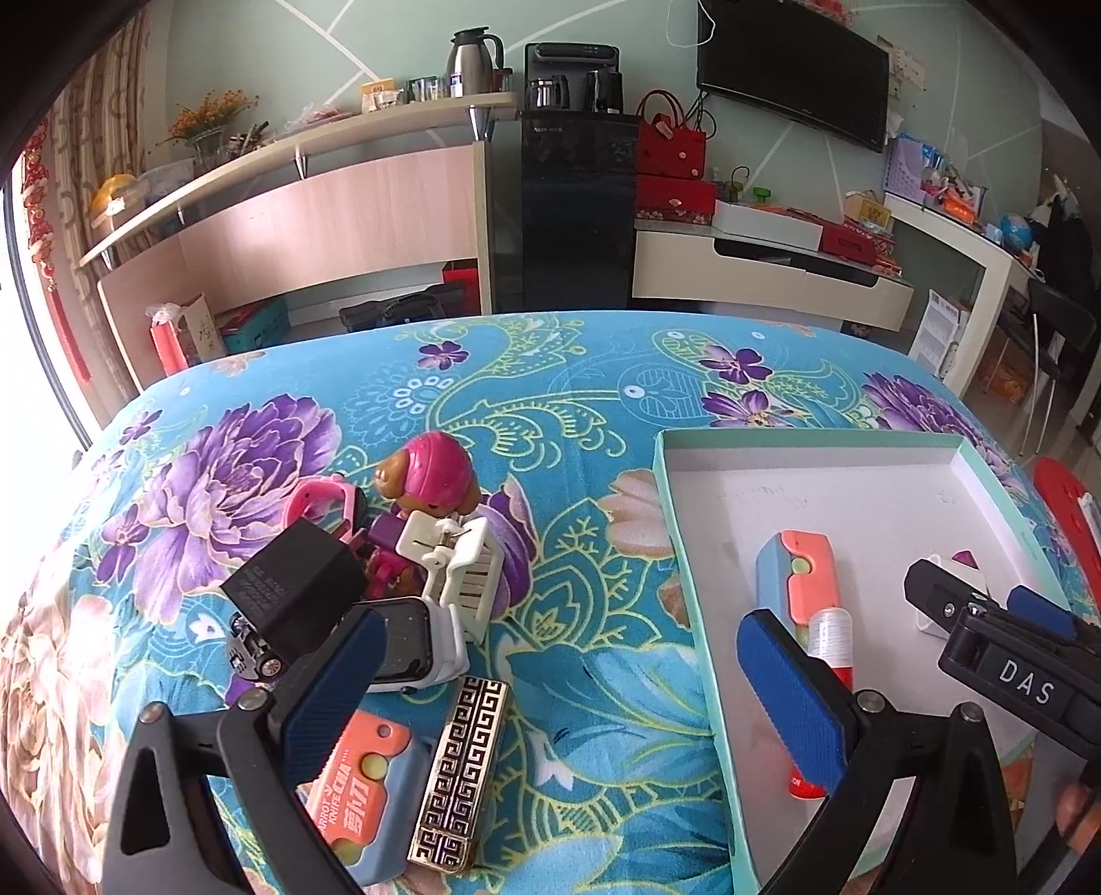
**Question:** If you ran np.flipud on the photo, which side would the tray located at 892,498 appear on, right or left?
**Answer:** right

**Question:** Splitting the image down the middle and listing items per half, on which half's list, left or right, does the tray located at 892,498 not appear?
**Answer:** left

